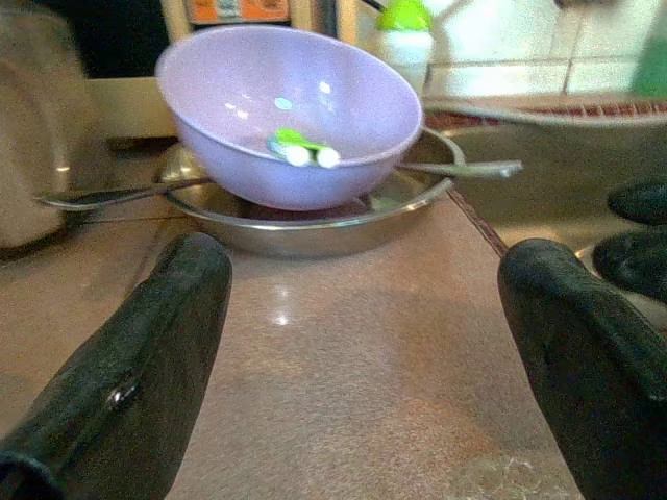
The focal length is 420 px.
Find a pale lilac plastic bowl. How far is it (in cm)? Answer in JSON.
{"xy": [235, 83], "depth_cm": 25.3}
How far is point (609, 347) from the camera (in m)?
0.063
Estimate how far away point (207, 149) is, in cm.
19.0
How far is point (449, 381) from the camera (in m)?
0.147
